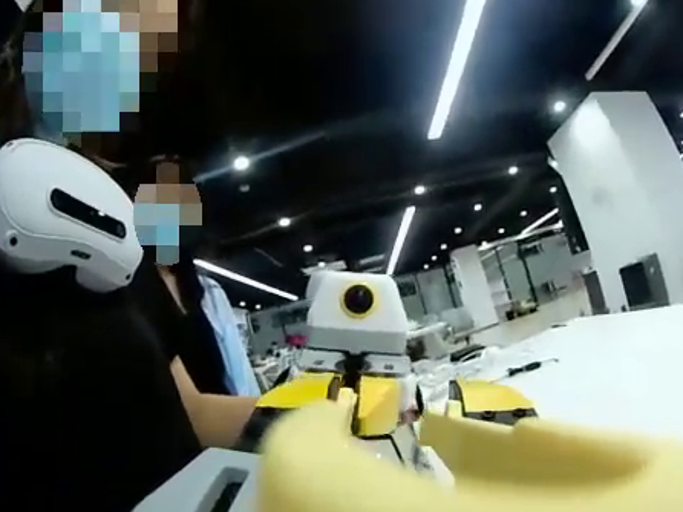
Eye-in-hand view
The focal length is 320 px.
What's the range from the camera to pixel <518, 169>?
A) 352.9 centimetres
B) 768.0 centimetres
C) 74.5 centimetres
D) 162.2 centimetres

A

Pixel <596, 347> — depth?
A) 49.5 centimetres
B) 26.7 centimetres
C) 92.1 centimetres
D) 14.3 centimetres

C

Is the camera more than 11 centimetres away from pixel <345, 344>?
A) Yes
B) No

A

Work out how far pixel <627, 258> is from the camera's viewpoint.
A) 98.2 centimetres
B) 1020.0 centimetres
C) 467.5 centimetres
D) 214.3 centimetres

D

